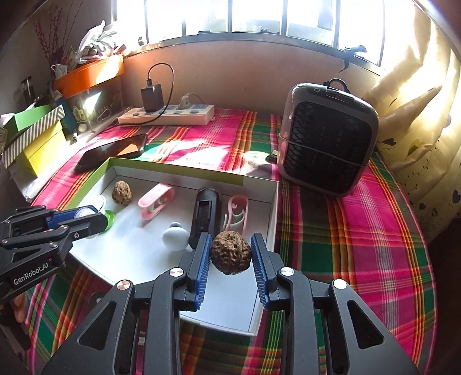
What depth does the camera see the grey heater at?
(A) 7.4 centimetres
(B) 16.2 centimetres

(B) 16.2 centimetres

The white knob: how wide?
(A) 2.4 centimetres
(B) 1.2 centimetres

(A) 2.4 centimetres

